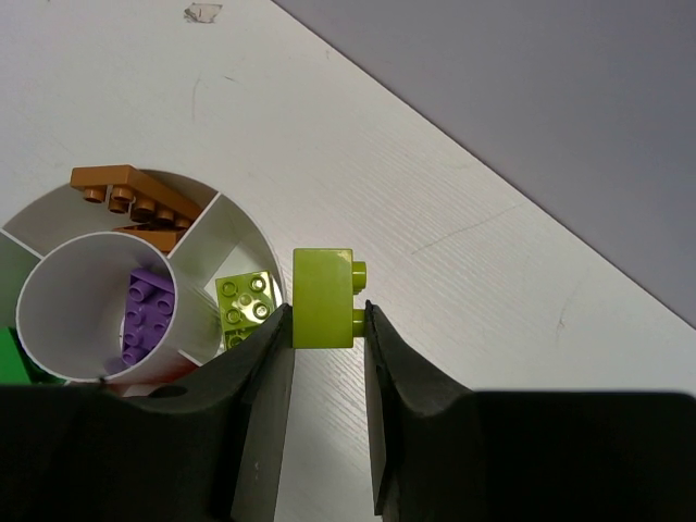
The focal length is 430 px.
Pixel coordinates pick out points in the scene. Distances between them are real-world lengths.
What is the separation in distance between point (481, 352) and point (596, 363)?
0.09 meters

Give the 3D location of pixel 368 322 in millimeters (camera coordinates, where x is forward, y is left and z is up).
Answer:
(127, -6, -16)

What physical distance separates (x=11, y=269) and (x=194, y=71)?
0.694ft

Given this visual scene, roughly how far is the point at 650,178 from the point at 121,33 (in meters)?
0.41

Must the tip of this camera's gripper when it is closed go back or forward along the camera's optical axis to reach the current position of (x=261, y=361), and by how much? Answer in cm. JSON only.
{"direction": "back", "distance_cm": 5.5}

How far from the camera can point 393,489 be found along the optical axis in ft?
0.22

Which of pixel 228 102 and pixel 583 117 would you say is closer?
pixel 583 117

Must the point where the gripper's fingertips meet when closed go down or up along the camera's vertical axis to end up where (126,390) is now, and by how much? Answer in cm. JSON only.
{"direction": "down", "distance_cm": 3.9}

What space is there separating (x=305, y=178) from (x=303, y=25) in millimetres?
144

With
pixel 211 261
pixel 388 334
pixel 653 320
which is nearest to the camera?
pixel 388 334

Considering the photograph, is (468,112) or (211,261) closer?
(211,261)

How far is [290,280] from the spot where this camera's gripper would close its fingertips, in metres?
0.15

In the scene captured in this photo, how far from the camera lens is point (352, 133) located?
337 mm

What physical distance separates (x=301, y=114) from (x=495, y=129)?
0.15 metres

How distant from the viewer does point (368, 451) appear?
0.904ft

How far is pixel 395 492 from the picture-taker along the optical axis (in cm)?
6.9

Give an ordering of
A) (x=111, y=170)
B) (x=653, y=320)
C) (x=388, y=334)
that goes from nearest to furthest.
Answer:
(x=388, y=334) → (x=111, y=170) → (x=653, y=320)

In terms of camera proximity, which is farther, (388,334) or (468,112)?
(468,112)

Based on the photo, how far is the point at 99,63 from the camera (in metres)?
0.33

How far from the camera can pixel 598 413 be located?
33 mm

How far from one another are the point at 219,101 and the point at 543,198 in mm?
264

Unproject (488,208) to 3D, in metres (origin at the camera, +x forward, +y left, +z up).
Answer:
(0.331, -0.109, 0.046)

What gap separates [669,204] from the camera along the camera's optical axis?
0.878 ft

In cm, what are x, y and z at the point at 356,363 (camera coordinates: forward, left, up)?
(29.0, -0.5, -6.5)

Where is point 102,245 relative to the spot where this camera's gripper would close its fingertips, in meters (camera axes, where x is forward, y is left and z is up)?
(0.035, 0.101, 0.026)

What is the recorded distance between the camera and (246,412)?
0.07m

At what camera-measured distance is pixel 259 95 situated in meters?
0.34
